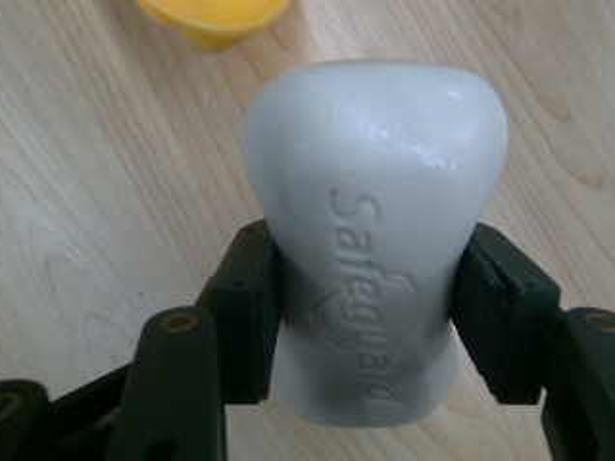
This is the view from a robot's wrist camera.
Input: Is the gap between the camera and the spot at pixel (581, 296) smaller than 10 cm?
A. Yes B. No
Output: B. No
Input: Is the gap between the camera and the spot at pixel (308, 198) smaller than 5.5 cm?
A. No B. Yes
Output: A. No
Input: Is the gap between the camera and the spot at pixel (379, 164) smaller than 10 cm?
A. No B. Yes
Output: B. Yes
Input: Is the gap between the camera and the spot at pixel (223, 87) smaller than 40 cm?
A. No B. Yes
Output: B. Yes
Input: Is the gap between the camera and the spot at pixel (237, 25) smaller than 30 cm?
A. No B. Yes
Output: B. Yes
Input: Is the gap between the camera and the spot at pixel (508, 387) smaller than 10 cm?
A. Yes B. No
Output: A. Yes
Input: Tell me the distance between the camera and the spot at pixel (54, 162).
A. 18 cm B. 26 cm
Output: A. 18 cm
Input: Can you measure the spot at pixel (581, 296) to the spot at pixel (237, 25)?
A. 27 cm B. 18 cm
Output: B. 18 cm
